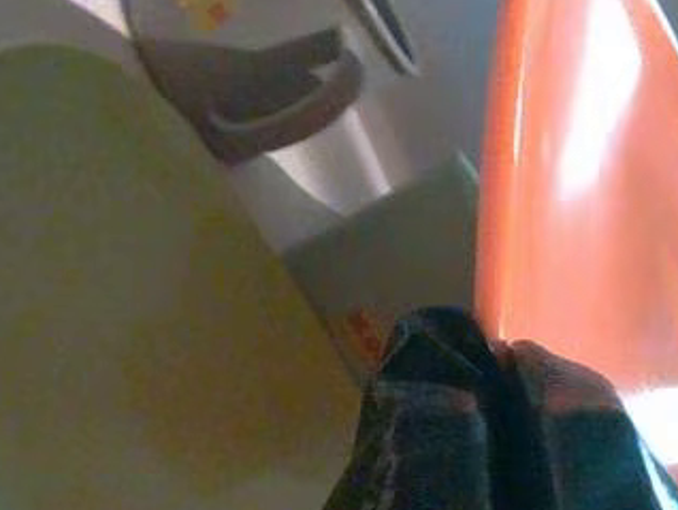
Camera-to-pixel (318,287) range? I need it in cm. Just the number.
29
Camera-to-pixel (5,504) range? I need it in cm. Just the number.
14
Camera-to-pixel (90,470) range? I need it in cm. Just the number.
16
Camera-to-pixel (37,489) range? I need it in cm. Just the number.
15
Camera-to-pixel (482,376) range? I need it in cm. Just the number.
9
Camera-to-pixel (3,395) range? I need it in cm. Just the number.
15
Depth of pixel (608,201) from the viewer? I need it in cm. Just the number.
19
